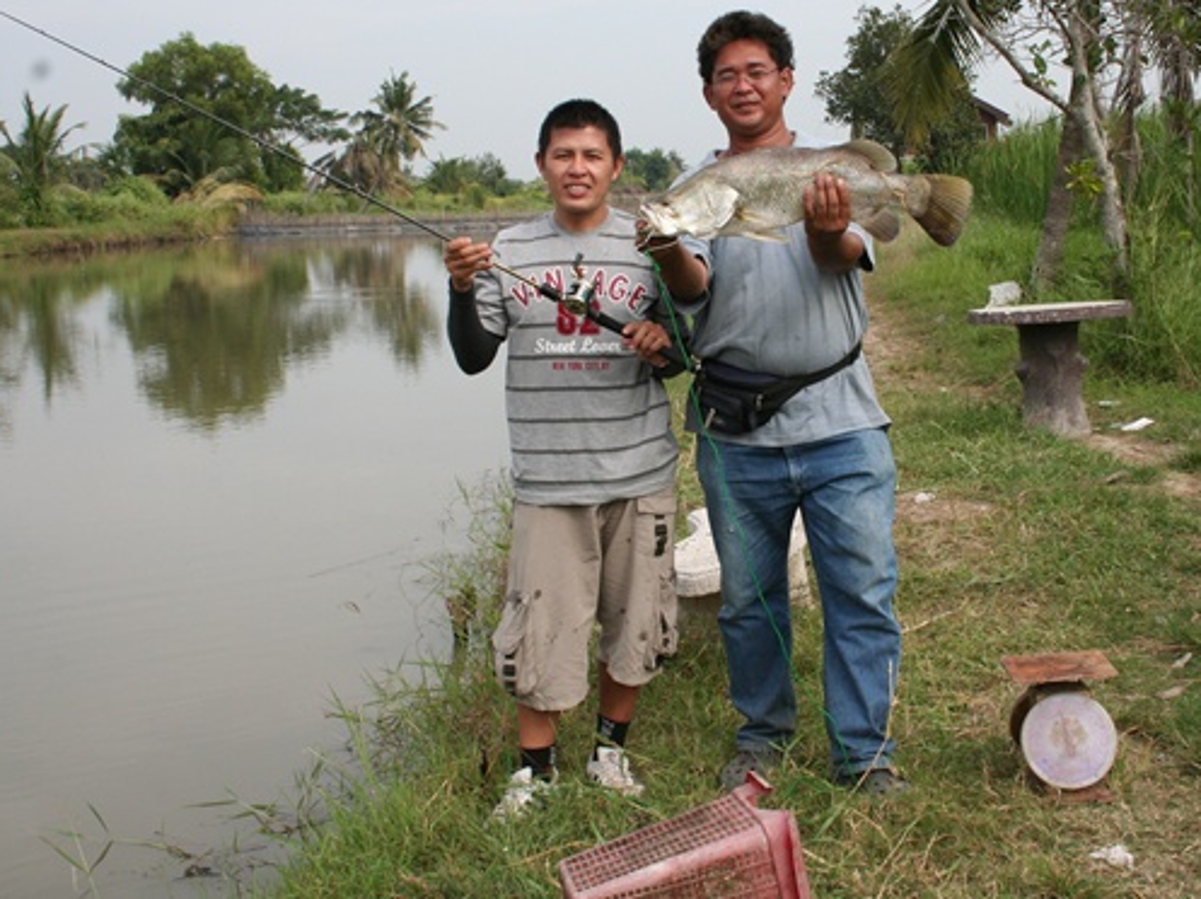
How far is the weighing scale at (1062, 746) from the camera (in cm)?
309.6
